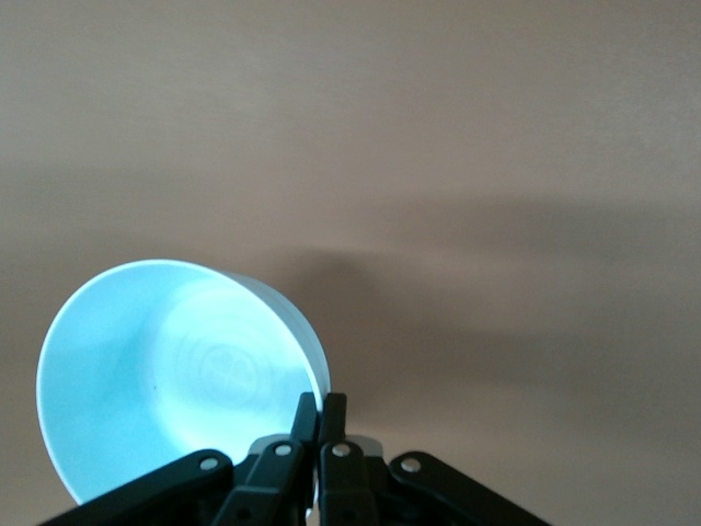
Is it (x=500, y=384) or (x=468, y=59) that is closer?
(x=468, y=59)

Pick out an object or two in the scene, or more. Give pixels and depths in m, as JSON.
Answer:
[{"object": "blue bowl", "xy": [164, 373], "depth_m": 0.196}]

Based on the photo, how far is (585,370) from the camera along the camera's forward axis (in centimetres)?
26.2

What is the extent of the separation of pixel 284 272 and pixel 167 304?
86 millimetres

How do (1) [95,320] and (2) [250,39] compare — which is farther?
(2) [250,39]

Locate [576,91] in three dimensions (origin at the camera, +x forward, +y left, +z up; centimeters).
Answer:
(22.4, -11.9, 9.3)

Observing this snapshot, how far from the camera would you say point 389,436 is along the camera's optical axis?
0.287m

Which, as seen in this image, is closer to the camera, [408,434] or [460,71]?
[460,71]

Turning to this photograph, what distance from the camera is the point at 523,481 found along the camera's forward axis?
286 millimetres

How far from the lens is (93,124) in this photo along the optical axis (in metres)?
0.256

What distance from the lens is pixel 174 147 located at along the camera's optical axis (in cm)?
25.4

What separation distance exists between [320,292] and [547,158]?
0.500 feet

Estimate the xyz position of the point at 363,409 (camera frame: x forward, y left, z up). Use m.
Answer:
(0.283, -0.007, -0.097)

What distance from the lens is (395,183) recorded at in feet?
0.805

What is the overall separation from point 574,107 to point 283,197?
0.170m

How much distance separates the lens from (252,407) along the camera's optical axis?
19.8 cm

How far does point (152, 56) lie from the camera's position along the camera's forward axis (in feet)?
0.796

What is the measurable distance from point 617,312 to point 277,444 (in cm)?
22.4
